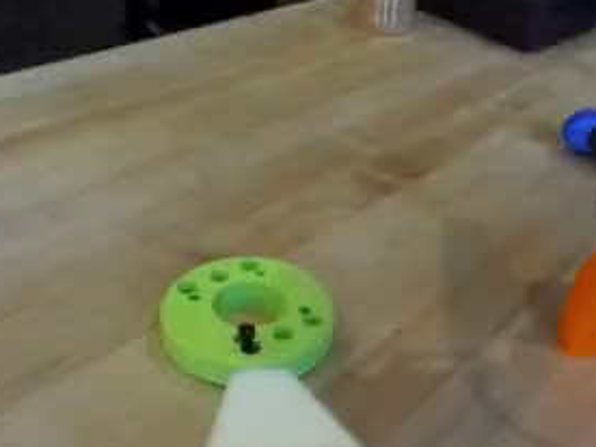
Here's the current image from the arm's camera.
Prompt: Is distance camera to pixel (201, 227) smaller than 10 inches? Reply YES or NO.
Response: NO

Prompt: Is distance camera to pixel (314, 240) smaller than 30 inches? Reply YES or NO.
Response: YES

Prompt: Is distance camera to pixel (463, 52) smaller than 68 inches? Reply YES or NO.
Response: YES

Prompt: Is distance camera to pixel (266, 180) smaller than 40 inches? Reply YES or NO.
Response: YES

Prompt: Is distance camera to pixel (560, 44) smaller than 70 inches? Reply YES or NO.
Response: YES

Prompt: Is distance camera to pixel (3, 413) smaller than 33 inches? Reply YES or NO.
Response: YES

